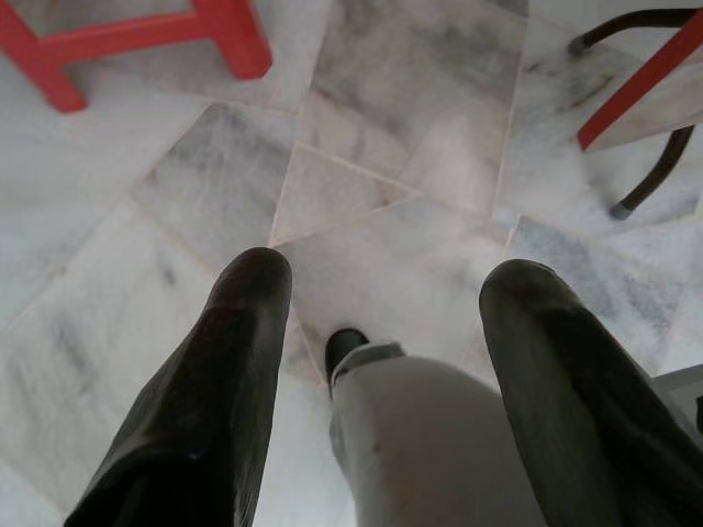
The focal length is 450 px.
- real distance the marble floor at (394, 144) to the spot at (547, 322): 25.2 inches
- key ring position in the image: Not in frame
